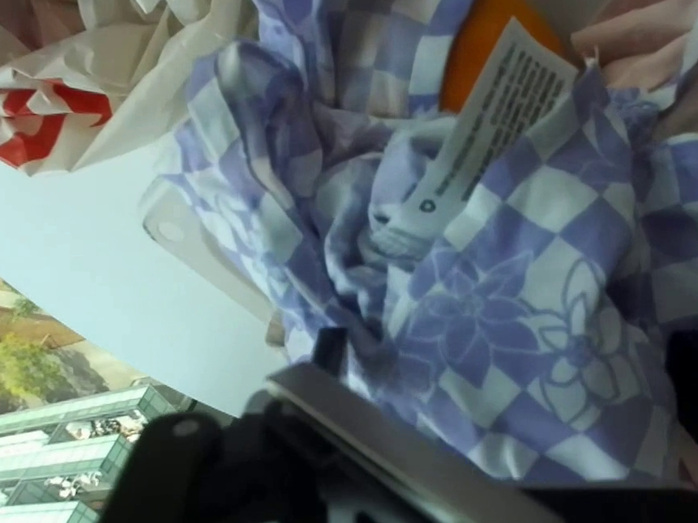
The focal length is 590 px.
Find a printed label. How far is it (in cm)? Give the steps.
Pixel: (484, 125)
Edges: (410, 257), (544, 47)
Size in pixels = √((544 - 410)² + (257 - 47)²) = 249 px
Physical size ≈ 5.7 cm
Depth = focal length × physical size / size in pixels = 590 × 5.7 / 249 = 13.5 cm
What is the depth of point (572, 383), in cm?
12.3
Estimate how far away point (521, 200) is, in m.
0.130
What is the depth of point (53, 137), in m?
0.374
